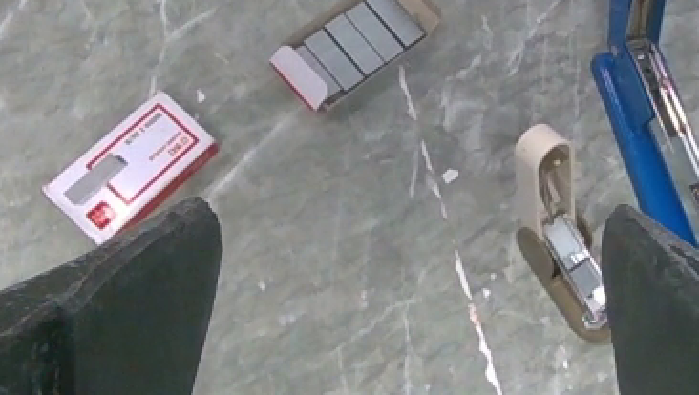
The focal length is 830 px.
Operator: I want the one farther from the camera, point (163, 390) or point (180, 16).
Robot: Point (180, 16)
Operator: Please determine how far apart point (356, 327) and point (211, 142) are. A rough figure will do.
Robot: About 11 centimeters
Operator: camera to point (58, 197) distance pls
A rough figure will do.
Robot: About 38 centimeters
